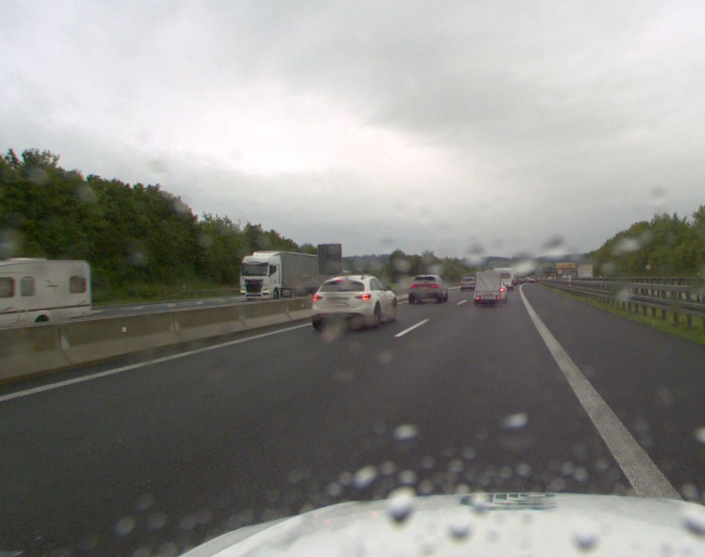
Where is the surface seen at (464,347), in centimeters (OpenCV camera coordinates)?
(247, 148, 1229)

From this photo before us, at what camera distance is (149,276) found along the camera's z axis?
68.9 m

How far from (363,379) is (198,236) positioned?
75131 mm

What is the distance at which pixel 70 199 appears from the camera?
5954cm

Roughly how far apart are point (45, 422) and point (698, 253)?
68.2 meters

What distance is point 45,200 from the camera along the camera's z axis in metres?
56.2

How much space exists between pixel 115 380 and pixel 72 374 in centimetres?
136

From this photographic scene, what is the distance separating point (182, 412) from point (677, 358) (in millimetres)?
7742

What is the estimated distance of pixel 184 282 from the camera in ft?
248

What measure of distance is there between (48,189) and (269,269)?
68.6 feet

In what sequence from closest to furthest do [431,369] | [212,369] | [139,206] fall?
1. [431,369]
2. [212,369]
3. [139,206]

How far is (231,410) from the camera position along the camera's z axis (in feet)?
24.3

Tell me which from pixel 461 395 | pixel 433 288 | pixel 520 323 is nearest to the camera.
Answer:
pixel 461 395

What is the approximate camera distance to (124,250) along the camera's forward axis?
63.8 meters

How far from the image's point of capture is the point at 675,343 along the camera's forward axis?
11.4 meters

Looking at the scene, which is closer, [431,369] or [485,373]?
[485,373]

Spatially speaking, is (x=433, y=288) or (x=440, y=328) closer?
(x=440, y=328)

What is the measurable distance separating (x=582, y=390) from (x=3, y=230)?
5415cm

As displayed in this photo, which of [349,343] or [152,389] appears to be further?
[349,343]

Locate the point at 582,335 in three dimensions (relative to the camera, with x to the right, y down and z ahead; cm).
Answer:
(581, 144, 1368)

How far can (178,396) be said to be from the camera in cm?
862

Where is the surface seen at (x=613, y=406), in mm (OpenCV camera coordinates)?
(3026, 1478, 6205)

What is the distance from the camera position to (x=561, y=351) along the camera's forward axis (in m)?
10.9
